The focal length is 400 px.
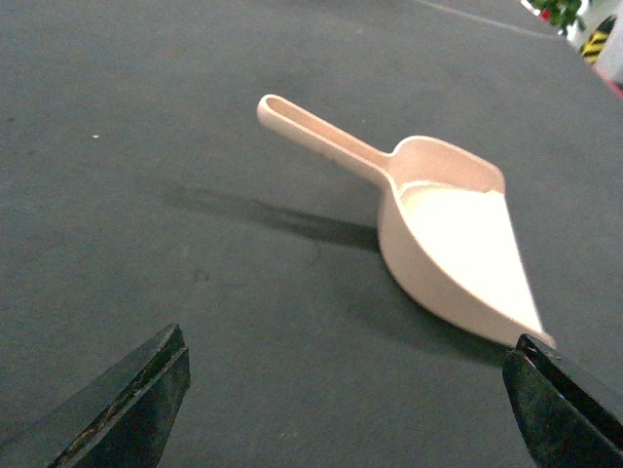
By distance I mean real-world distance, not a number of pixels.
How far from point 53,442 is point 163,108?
0.466m

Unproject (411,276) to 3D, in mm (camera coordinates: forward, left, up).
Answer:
(318, -73, -27)

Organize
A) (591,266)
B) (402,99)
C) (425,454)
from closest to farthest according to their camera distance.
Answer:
(425,454)
(591,266)
(402,99)

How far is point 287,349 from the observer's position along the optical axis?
0.908 feet

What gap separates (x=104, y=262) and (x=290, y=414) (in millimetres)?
178

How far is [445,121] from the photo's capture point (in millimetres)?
612

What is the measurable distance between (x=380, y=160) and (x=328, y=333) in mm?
161

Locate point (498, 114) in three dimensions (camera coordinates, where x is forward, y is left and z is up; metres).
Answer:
(0.687, -0.314, 0.227)

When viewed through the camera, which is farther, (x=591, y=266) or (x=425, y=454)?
(x=591, y=266)

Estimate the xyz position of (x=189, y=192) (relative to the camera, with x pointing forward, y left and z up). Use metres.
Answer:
(0.367, 0.123, 0.048)

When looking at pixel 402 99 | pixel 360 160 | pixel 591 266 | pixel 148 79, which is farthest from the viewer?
pixel 402 99

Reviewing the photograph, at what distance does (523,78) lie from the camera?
2.860ft

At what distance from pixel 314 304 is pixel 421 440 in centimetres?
11.9

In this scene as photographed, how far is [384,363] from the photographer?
285mm

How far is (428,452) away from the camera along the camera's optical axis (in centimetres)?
24.9

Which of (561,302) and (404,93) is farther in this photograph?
(404,93)

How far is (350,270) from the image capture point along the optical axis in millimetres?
340

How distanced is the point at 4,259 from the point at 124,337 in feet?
0.365

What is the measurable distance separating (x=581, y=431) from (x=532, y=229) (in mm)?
419

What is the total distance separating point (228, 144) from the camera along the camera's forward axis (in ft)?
1.428

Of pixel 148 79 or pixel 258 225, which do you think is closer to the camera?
pixel 258 225

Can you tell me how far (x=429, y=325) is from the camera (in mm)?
316

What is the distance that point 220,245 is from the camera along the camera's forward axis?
12.99 inches
